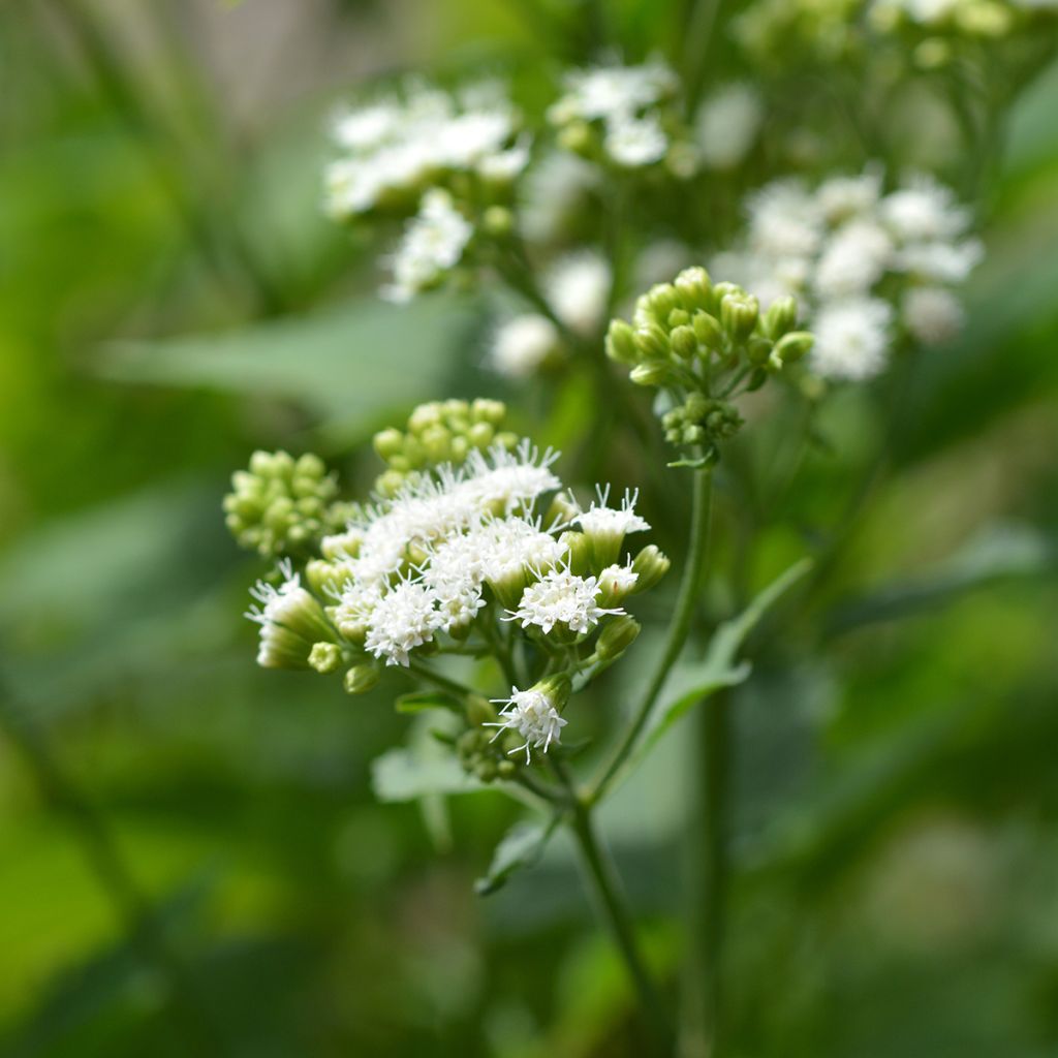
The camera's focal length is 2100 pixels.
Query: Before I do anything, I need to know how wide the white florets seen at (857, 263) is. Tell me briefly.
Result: The breadth of the white florets seen at (857, 263) is about 3.2 cm.
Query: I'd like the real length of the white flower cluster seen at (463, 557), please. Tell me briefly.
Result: Tip to tip, the white flower cluster seen at (463, 557) measures about 3.8 cm.
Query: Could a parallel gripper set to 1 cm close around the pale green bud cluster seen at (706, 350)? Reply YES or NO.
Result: NO.
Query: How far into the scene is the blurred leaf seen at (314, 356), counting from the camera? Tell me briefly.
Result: The estimated depth of the blurred leaf seen at (314, 356) from the camera is 31.1 cm.
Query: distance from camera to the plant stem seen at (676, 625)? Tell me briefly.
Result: The z-distance from the camera to the plant stem seen at (676, 625) is 21.1 cm.
